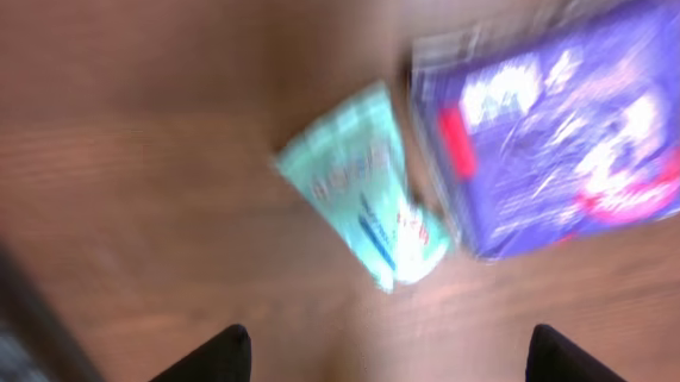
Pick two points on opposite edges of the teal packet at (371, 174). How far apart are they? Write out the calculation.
Actual size ~ 13.4 cm
Opposite edges: (323, 118), (442, 256)
Size in the image = sqrt((442 - 323)**2 + (256 - 118)**2) = 182 px
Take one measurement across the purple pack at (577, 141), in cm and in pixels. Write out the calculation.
Actual size ~ 11.9 cm
Opposite edges: (551, 34), (600, 231)
Size in the image = sqrt((600 - 551)**2 + (231 - 34)**2) = 203 px
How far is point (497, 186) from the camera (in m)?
0.221
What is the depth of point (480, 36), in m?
0.237
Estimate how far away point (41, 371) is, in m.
0.316
